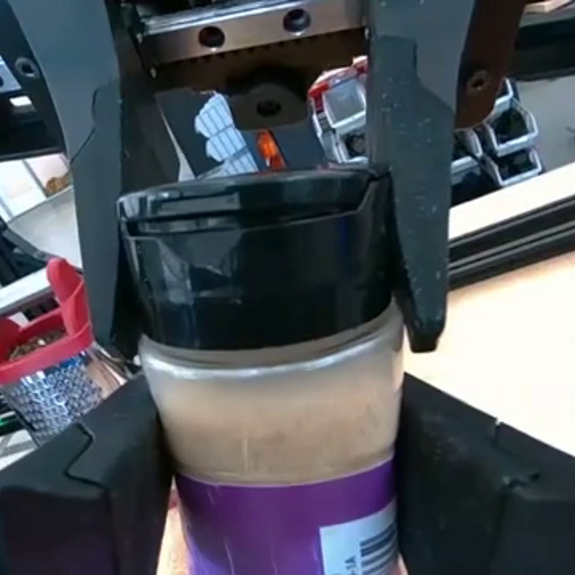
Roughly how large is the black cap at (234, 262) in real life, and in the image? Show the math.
Real size: about 3.8 cm
Edges: (133, 273), (387, 247)
Size in pixels = sqrt((387 - 133)^2 + (273 - 247)^2) = 255 px
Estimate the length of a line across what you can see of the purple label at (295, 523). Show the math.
Real size: about 3.3 cm
Edges: (186, 532), (395, 516)
Size in pixels = sqrt((395 - 186)^2 + (532 - 516)^2) = 210 px
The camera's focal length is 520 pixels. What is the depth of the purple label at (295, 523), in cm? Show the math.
Distance = focal length * real size / size in pixels = 520 * 3.3 / 210 = 8.2 cm
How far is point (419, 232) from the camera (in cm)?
8.1
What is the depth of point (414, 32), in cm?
9.0
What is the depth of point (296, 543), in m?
0.076
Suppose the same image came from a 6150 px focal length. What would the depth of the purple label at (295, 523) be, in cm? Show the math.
Distance = focal length * real size / size in pixels = 6150 * 3.3 / 210 = 96.6 cm
